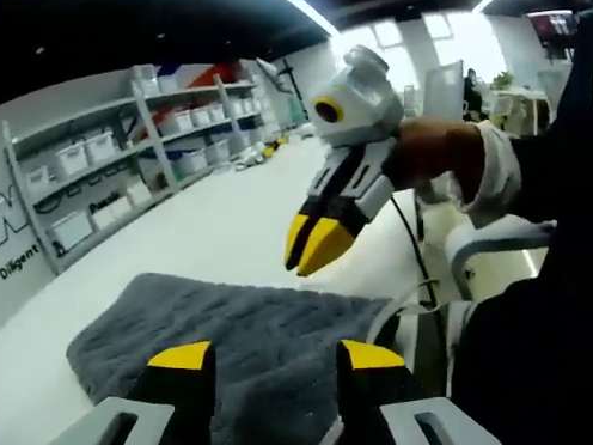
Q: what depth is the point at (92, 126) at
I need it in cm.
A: 200.9
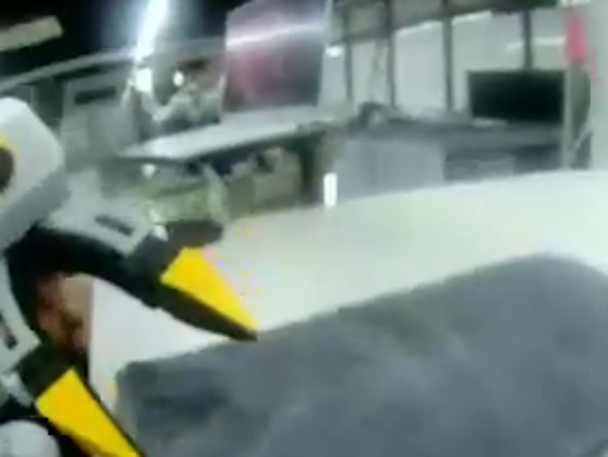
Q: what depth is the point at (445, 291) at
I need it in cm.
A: 29.4
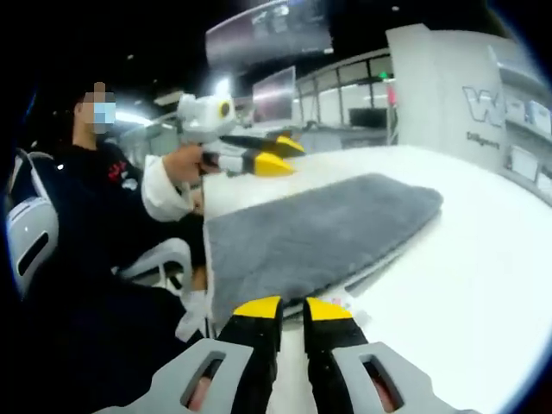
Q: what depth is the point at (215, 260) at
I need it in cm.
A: 17.7
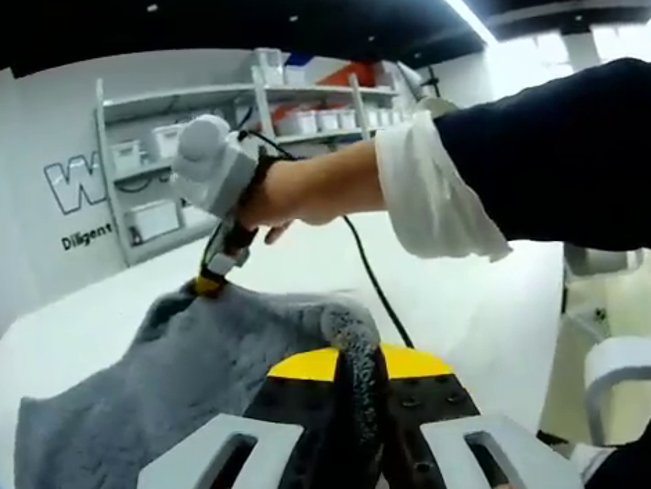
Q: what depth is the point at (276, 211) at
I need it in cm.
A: 24.7
